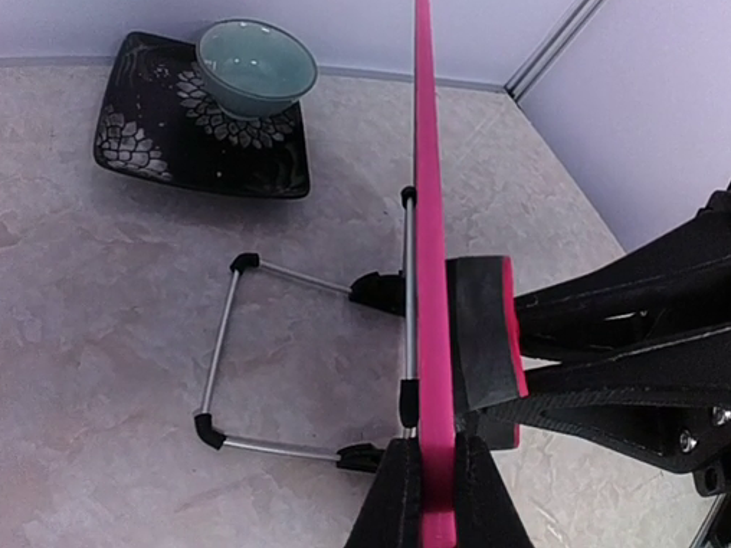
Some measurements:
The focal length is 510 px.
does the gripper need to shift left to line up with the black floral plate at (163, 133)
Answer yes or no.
Yes.
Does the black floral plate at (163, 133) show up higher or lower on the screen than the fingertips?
Higher.
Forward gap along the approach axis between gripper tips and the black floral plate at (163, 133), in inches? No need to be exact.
13 inches.
